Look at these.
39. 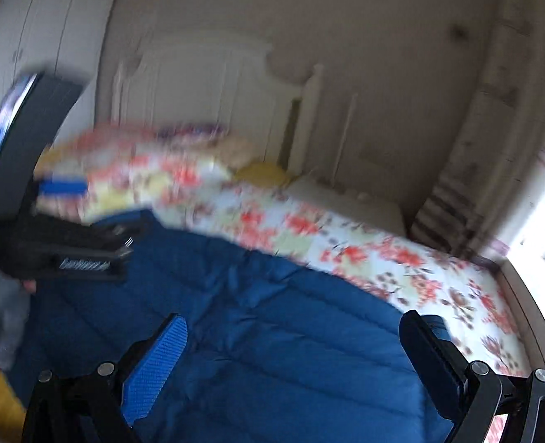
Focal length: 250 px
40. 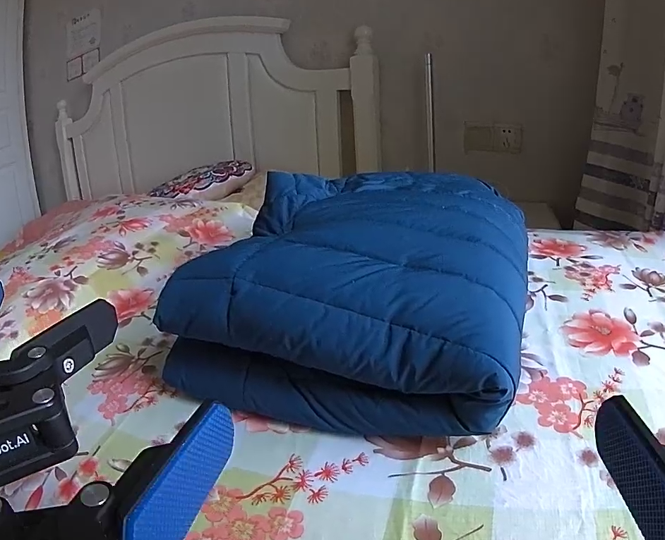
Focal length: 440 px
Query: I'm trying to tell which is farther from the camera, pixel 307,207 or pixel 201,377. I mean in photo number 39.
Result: pixel 307,207
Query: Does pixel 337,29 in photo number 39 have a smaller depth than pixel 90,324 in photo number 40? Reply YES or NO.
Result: NO
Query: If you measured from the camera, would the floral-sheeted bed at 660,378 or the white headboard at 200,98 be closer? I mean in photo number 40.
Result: floral-sheeted bed
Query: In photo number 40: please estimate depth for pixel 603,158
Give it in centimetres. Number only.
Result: 89.1
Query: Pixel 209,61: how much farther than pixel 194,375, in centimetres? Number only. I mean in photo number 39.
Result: 101.1
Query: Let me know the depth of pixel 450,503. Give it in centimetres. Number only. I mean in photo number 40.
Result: 20.6
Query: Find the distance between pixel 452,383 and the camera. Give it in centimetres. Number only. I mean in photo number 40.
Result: 22.3
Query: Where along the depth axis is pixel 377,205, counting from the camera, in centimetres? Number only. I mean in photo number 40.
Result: 35.4
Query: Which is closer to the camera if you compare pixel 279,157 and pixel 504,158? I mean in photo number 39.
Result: pixel 504,158
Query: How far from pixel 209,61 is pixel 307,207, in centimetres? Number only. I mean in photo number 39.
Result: 116.4
